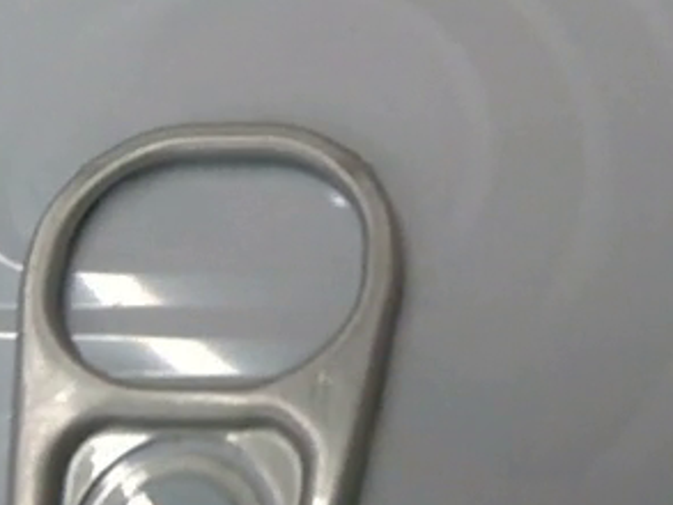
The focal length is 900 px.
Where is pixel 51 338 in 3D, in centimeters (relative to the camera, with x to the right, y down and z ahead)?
(-2.7, 0.8, 8.7)

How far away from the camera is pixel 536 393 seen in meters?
0.078

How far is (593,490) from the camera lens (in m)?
0.073

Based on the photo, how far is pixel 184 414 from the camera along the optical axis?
8.1 centimetres

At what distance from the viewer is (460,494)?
76 mm

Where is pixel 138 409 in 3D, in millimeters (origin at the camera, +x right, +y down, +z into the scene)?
(-17, 14, 82)

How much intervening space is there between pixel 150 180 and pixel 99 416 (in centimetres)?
2.6

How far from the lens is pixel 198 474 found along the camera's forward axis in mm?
79

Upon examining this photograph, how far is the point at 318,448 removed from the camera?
3.07 inches

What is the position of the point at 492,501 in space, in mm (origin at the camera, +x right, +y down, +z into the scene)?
(13, 20, 75)

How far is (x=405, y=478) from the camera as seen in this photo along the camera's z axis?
0.253ft

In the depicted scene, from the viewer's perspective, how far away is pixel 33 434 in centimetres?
8.2

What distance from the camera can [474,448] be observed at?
77 millimetres
